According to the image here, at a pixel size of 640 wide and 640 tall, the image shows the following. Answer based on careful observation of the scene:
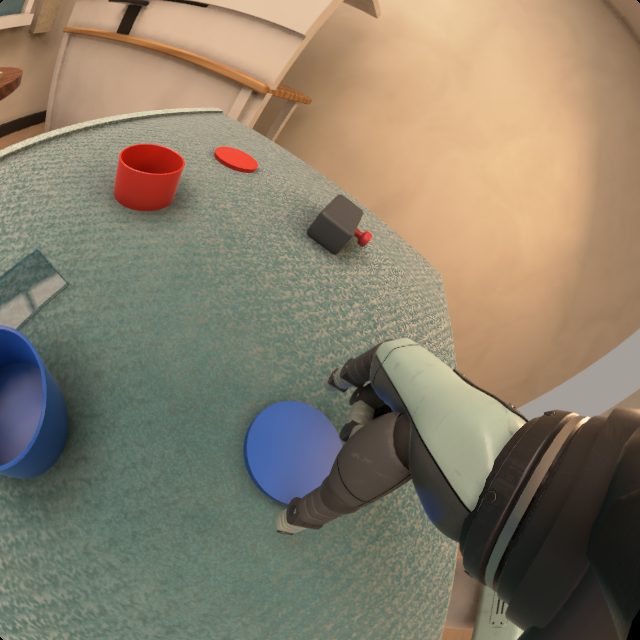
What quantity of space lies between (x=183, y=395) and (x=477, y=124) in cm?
145.6

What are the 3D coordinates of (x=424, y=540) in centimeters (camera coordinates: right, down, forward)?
(10.9, 23.0, 20.3)

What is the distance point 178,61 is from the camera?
55.1 cm

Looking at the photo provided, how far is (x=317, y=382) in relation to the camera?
0.253 meters

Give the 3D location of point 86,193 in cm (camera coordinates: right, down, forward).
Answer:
(-26.3, -14.2, 20.1)

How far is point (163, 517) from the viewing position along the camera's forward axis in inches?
4.63

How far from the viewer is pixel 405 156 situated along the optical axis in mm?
1097

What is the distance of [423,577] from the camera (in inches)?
6.80

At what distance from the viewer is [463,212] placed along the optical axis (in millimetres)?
1178

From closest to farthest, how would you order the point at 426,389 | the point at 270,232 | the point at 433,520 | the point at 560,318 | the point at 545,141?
the point at 433,520
the point at 426,389
the point at 270,232
the point at 545,141
the point at 560,318

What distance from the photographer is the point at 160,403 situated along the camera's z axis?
161 millimetres

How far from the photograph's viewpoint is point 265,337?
0.814 feet

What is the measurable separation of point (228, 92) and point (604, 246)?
2.031m

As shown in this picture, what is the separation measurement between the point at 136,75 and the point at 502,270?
6.661 ft

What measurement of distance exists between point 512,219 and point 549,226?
244 millimetres

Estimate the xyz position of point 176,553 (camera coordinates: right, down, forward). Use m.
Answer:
(-0.089, 0.145, 0.107)

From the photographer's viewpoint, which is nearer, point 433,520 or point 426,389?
point 433,520

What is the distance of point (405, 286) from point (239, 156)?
0.397 meters

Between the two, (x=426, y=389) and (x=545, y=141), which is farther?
(x=545, y=141)

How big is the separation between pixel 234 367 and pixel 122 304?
4.28 inches

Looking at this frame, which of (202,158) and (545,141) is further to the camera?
(545,141)

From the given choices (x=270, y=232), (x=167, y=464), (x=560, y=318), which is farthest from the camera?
(x=560, y=318)

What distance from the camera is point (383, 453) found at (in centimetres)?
8.6
